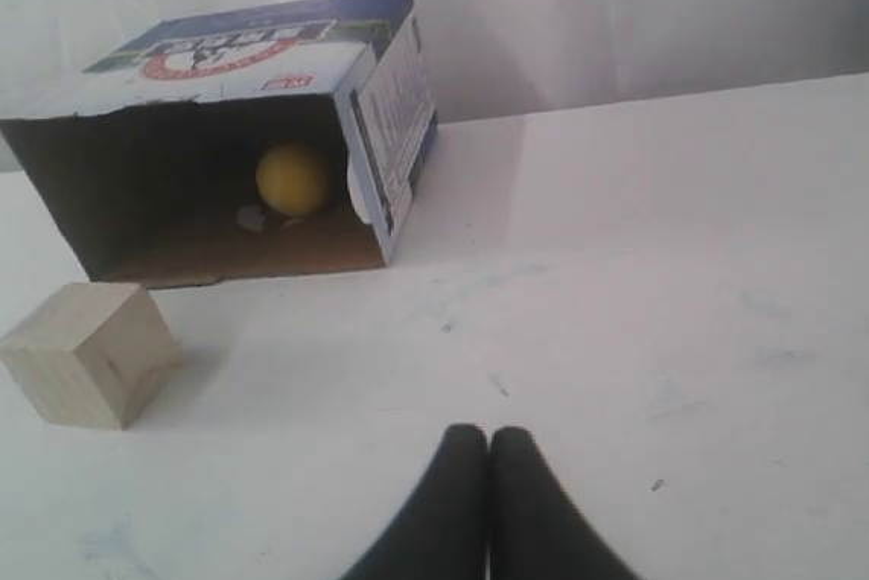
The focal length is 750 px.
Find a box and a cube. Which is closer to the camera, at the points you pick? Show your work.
Box: pixel (242, 49), depth ≈ 56.0 cm
Cube: pixel (89, 352), depth ≈ 41.9 cm
Depths: 41.9 < 56.0
Answer: cube
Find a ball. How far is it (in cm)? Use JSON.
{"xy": [292, 178], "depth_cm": 60.1}
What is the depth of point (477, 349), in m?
0.46
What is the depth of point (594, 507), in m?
0.35
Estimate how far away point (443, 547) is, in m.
0.08
